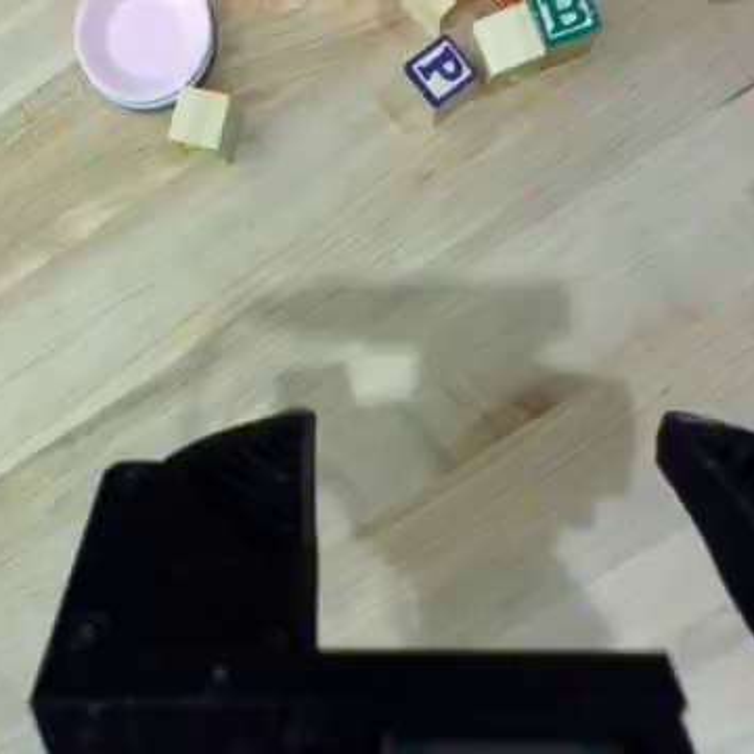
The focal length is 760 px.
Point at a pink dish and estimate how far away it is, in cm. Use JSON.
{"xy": [143, 38], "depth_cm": 44.6}
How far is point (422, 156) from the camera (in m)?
0.43
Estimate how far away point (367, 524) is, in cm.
43.3
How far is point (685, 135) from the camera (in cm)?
41.5
